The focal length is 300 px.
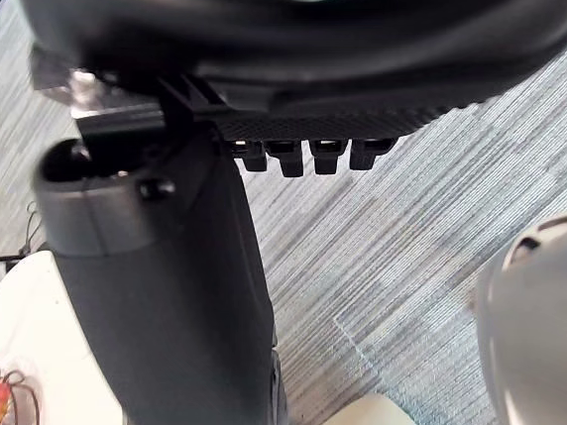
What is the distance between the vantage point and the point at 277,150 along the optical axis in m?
0.113

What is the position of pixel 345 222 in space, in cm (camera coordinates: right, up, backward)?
(13.9, -2.3, -65.7)

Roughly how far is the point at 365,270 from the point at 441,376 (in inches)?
8.81

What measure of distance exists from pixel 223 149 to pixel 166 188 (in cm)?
2.2

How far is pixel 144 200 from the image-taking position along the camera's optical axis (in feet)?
0.145

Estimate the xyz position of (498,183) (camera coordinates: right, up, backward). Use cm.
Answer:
(39.3, 5.2, -53.1)

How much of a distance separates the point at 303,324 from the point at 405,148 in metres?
0.441

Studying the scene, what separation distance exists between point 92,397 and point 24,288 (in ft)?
0.995

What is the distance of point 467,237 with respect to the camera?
1.764ft

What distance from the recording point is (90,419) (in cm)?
44.9

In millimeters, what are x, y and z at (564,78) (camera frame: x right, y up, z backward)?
(513, 244, -518)

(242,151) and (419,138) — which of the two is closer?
(242,151)

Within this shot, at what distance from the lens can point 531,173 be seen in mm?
510

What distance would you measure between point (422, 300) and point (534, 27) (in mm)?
587

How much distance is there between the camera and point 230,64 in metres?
0.049

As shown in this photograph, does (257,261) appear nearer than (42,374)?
Yes

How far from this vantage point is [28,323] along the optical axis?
57.5cm

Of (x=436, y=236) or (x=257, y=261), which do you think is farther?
(x=436, y=236)

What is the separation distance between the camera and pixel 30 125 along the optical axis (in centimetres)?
127.4

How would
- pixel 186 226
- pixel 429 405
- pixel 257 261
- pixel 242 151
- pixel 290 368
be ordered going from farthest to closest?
pixel 290 368, pixel 429 405, pixel 242 151, pixel 257 261, pixel 186 226

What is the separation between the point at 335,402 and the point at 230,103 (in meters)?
0.677

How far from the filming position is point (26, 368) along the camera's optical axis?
0.546m

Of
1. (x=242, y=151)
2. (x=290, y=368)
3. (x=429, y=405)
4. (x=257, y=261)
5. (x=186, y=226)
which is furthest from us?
(x=290, y=368)
